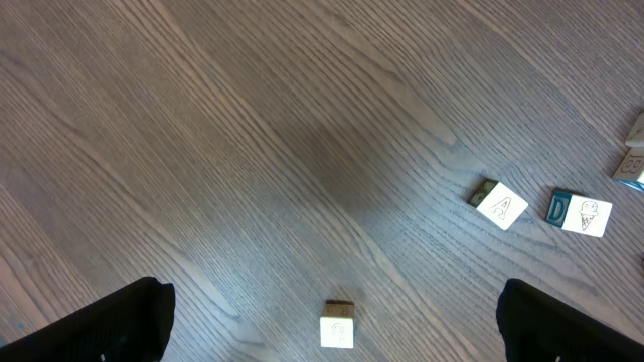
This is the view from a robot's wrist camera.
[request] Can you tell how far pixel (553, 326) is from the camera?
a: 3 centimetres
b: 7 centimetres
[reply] b
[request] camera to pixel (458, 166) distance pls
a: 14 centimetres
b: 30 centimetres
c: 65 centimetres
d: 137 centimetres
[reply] b
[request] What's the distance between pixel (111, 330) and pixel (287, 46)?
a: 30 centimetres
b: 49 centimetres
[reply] a
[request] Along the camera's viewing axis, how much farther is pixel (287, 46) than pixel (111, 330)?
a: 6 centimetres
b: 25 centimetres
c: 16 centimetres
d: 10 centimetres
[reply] b
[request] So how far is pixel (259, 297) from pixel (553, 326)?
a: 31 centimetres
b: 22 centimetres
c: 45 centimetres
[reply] a
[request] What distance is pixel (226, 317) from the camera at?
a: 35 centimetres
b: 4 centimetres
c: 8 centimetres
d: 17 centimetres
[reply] a
